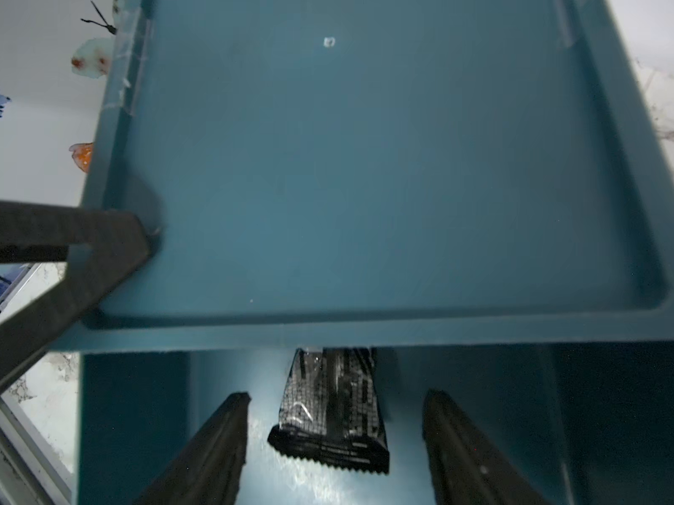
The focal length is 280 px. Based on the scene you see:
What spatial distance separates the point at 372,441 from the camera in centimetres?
11.9

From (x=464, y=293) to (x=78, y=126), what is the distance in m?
0.536

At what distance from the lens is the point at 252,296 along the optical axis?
0.275ft

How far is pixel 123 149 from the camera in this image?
0.324ft

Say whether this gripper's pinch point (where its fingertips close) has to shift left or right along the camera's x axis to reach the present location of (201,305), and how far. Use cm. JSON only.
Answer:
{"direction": "left", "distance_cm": 3.9}

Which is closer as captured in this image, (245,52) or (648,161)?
(648,161)

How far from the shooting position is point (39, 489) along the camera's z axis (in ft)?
0.968

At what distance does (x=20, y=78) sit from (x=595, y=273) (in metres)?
0.537

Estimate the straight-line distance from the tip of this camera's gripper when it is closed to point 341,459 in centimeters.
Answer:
3.7

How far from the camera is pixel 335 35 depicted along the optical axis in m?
0.105

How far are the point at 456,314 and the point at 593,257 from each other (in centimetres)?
3.8

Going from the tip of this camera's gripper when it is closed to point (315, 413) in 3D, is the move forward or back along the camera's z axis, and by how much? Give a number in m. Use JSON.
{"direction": "forward", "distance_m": 0.027}

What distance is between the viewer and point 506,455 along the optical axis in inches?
5.10

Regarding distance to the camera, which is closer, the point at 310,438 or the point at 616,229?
the point at 616,229

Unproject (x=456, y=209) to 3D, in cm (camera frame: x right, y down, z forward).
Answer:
(3.5, -1.2, 8.4)

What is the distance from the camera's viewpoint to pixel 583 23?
0.091 meters

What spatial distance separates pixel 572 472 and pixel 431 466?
80 mm

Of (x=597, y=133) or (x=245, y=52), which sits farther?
(x=245, y=52)

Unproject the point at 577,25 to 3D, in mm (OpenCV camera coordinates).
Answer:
(76, -67, 92)

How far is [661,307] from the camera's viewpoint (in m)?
0.071

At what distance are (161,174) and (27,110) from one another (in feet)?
1.392

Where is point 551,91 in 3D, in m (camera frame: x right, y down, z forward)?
(0.066, -0.046, 0.089)

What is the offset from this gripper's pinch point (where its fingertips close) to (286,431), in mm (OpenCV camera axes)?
(-20, 22, 27)

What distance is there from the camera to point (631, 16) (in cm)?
31.3

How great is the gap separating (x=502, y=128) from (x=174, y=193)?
0.108 metres
